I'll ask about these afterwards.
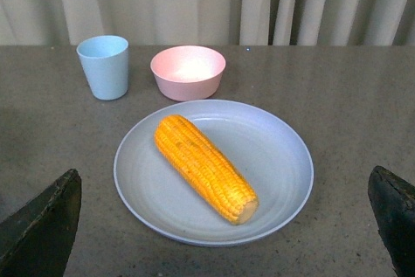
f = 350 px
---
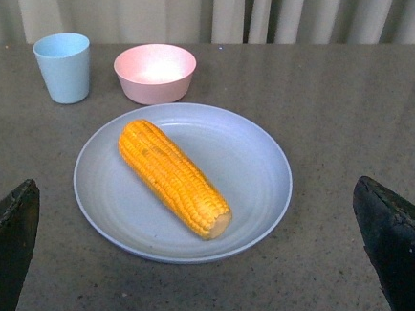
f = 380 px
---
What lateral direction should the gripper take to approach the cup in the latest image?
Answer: left
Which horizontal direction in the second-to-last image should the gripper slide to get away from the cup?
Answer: right
